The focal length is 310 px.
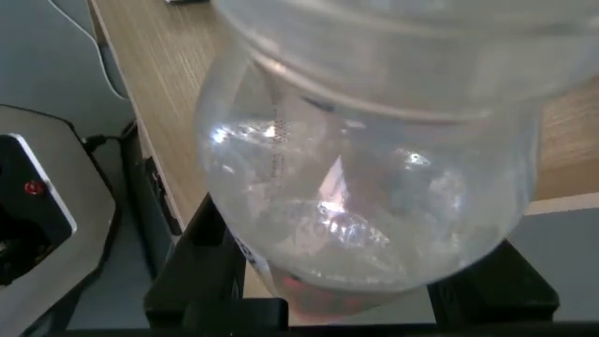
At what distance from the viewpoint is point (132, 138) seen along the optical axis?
90.3cm

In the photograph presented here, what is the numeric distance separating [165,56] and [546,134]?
47.3cm

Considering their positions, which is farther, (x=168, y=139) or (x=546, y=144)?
(x=546, y=144)

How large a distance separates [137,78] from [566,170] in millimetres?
492

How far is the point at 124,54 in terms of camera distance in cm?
30.2

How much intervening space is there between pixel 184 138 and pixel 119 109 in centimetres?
74.8

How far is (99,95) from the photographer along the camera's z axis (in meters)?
0.890

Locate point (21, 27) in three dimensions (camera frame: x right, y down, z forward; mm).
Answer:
(-780, -393, 853)

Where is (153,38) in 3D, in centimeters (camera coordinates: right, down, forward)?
(-15.2, -13.6, 32.1)

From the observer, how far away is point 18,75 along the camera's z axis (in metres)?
0.817

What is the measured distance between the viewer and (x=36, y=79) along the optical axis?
83.4 centimetres

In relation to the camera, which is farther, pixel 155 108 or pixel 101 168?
pixel 101 168

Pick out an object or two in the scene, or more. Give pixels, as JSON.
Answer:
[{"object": "bottle", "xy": [375, 187]}]

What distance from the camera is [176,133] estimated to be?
298mm

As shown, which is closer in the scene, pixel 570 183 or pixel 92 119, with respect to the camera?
pixel 570 183

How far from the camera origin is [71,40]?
900 millimetres

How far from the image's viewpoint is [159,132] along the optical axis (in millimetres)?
291

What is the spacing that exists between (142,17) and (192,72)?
3.04 inches
